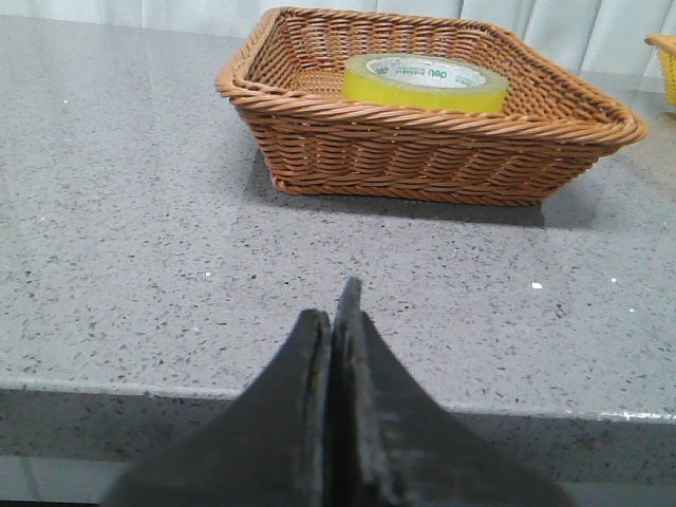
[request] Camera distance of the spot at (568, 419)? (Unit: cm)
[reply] 18.8
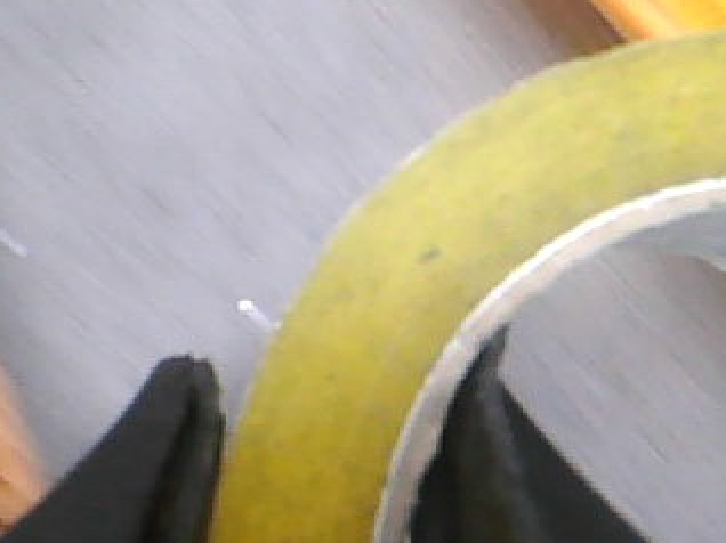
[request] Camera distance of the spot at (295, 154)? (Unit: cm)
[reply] 32.1
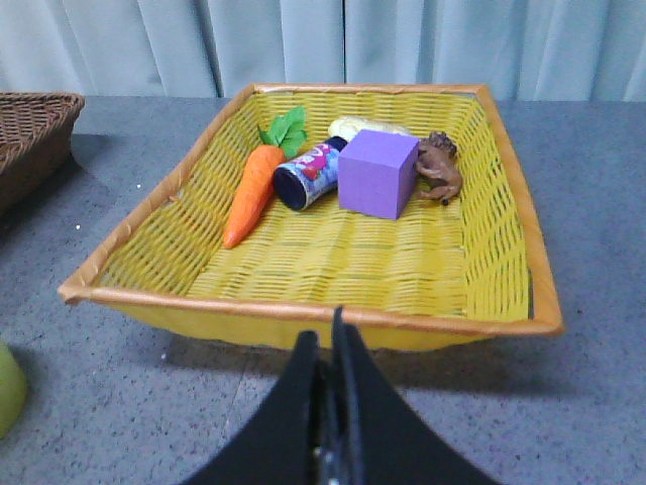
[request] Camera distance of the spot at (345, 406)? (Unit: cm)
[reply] 8.2
